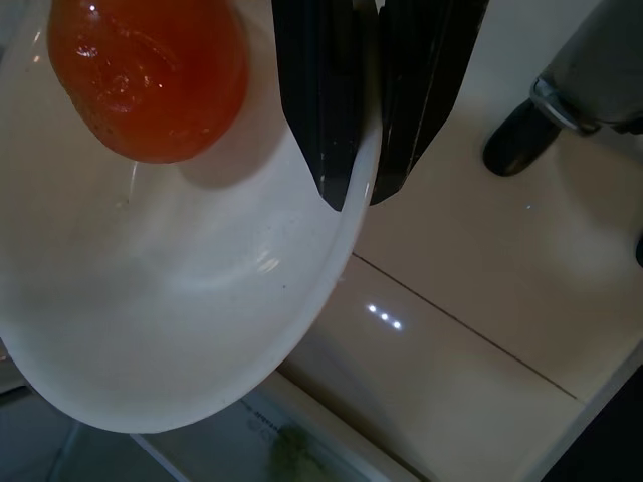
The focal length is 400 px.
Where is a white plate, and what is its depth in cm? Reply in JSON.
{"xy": [182, 302], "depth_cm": 14.4}
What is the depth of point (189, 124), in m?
0.122
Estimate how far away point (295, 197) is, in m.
0.128
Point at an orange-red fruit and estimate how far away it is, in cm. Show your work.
Position in the image: (147, 75)
Endpoints: (59, 81), (247, 81)
Size in the image = 247 - 59 = 188 px
Actual size ~ 5.3 cm
Depth = focal length * actual size / size in the image = 400 * 5.3 / 188 = 11.3 cm
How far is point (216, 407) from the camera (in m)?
0.092
